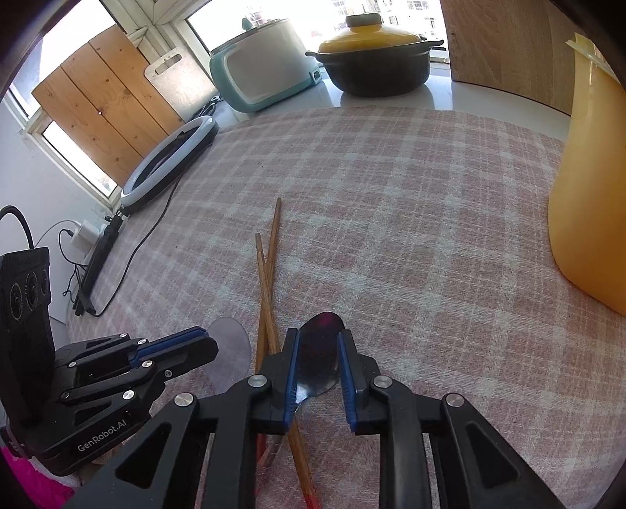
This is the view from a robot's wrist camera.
distance between the spot at pixel (342, 340) and the metal spoon at (319, 352): 0.03 m.
distance between the spot at pixel (415, 196) and the spot at pixel (140, 143): 0.61 m.
depth reading for the metal spoon at (319, 352): 0.13 m.
the spot at pixel (503, 255) depth: 0.12 m.
the spot at pixel (140, 143) distance from lens: 0.41 m.
the spot at pixel (381, 291) vs the spot at pixel (342, 340) closest: The spot at pixel (342, 340).
proximity winner the spot at pixel (343, 93) vs the spot at pixel (415, 196): The spot at pixel (415, 196).
depth to the spot at pixel (315, 445): 0.11 m.
